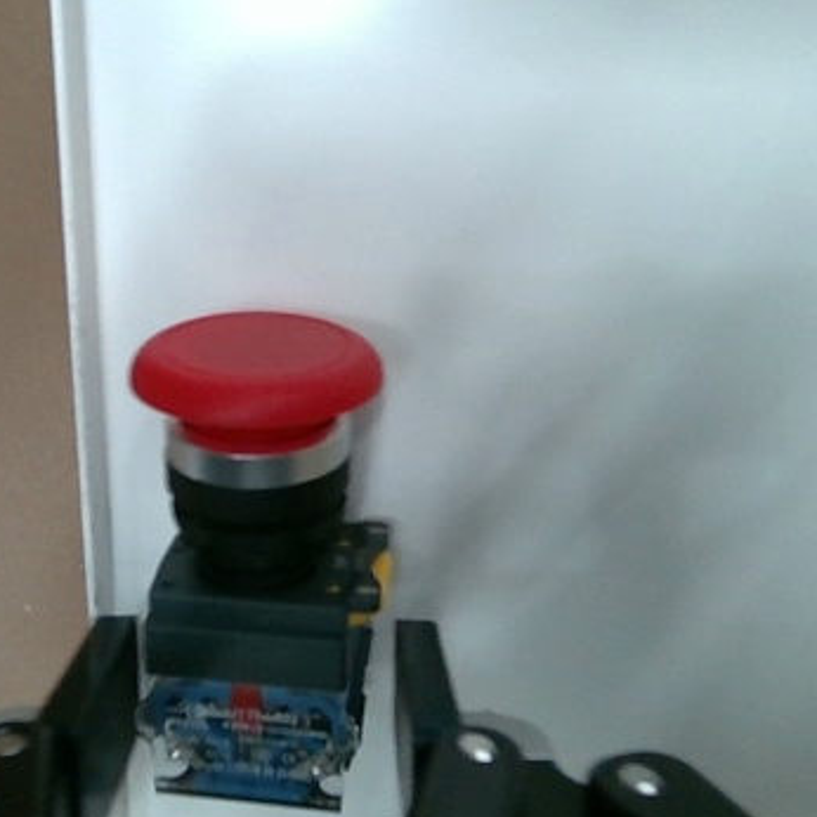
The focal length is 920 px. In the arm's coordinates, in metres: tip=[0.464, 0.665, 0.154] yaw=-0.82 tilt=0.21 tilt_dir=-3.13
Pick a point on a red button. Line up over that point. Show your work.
Red button: pixel (258, 388)
Going straight down, the gripper lands at: (271, 673)
Offset right in the picture ≈ 0.003 m
Offset up in the picture ≈ 0.059 m
Picture right, in the arm's axes = (cos(yaw), sin(yaw)) = (cos(-0.82), sin(-0.82)) = (0.682, -0.731)
Picture up, in the arm's axes = (-sin(yaw), cos(yaw)) = (0.731, 0.682)
Move = offset right * picture right + offset up * picture up = 0.003 * (0.682, -0.731) + 0.059 * (0.731, 0.682) = (0.045, 0.038) m
Target = tip + move = (0.464, 0.665) + (0.045, 0.038) = (0.509, 0.703) m
Length of the move = sqrt(0.045^2 + 0.038^2) = 0.059 m
Already lined up (within 0.02 m)? 0.059 >= 0.02, so no
